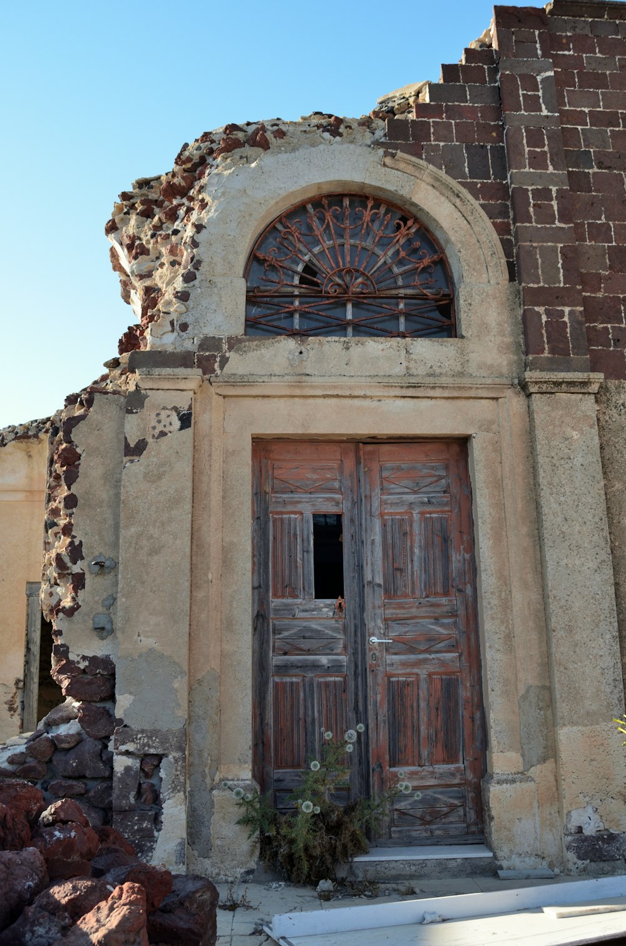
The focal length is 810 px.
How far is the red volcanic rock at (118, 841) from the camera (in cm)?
343.6
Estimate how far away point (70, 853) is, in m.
2.934
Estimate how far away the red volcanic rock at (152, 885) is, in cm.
294.1
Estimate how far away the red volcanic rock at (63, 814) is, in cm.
311.7
